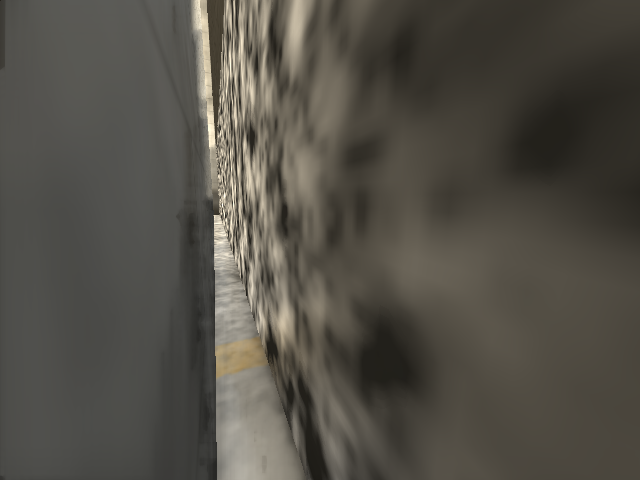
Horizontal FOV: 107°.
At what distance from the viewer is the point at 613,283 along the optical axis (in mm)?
55

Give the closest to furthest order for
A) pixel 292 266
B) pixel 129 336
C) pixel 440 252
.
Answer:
pixel 129 336 < pixel 440 252 < pixel 292 266

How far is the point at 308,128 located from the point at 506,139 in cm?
17.6

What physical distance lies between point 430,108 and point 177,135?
0.13 m

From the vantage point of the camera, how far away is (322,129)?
0.628 feet

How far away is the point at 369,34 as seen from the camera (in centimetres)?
13.0

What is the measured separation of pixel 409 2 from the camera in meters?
0.10

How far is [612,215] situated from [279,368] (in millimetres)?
427

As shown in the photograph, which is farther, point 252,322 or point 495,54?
point 252,322

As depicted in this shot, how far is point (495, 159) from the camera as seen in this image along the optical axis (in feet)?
0.25

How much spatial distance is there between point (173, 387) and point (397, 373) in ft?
0.34

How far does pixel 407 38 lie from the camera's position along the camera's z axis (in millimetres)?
106

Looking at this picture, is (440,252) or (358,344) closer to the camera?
(440,252)

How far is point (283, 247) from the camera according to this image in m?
0.33

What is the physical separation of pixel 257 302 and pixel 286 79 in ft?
1.56

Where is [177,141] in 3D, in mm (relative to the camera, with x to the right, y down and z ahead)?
(-78, -54, 130)

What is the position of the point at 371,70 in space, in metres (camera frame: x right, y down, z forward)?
(0.028, -0.093, 0.130)

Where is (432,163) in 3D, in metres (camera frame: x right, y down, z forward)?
(0.047, -0.032, 0.098)

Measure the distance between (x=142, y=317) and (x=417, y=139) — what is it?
0.12 m

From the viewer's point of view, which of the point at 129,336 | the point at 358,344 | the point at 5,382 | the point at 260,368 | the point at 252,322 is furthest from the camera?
the point at 252,322

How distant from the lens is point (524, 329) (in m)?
0.07

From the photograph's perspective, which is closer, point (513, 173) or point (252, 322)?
point (513, 173)

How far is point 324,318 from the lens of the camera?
21.0 cm
